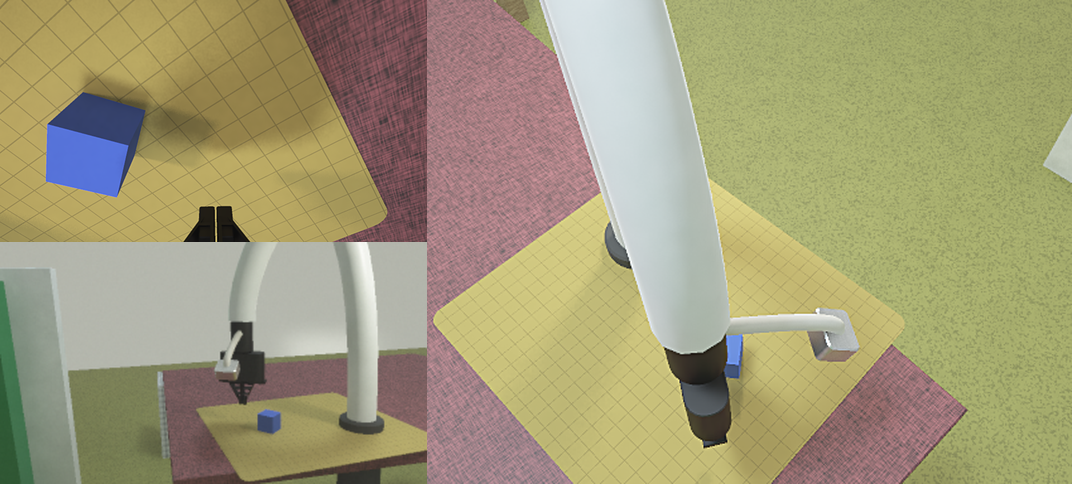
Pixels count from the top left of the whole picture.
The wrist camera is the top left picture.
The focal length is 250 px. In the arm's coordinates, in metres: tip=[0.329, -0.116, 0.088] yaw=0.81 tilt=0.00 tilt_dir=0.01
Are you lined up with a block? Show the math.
Block: at (92, 144)
Spot straight below the gripper: (214, 161)
Offset right in the picture ≈ -0.058 m
Offset up in the picture ≈ 0.042 m
Picture right, in the arm's axes = (cos(yaw), sin(yaw)) = (cos(0.81), sin(0.81)) = (0.689, 0.724)
Picture up, in the arm's axes = (-sin(yaw), cos(yaw)) = (-0.724, 0.689)
Move = offset right × picture right + offset up × picture up = -0.058 × (0.689, 0.724) + 0.042 × (-0.724, 0.689) = (-0.070, -0.013) m
New position = tip + move = (0.329, -0.116) + (-0.070, -0.013) = (0.259, -0.129) m
Distance to move = √((-0.070)² + (-0.013)²) = 0.071 m
Lined up (within 0.02 m)? 0.071 ≥ 0.02, so no
